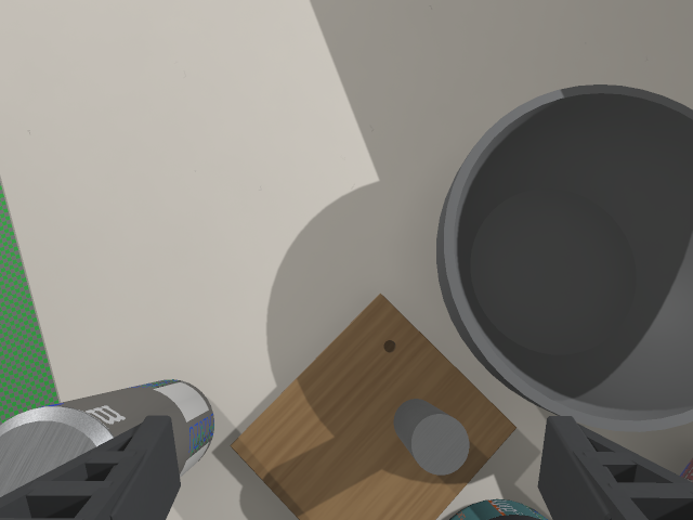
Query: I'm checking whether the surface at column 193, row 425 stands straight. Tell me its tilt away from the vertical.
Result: 0°
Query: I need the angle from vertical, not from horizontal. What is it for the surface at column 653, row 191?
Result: 29°
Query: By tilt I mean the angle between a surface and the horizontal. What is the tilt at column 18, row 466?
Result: 0°
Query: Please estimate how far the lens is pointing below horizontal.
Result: 80°
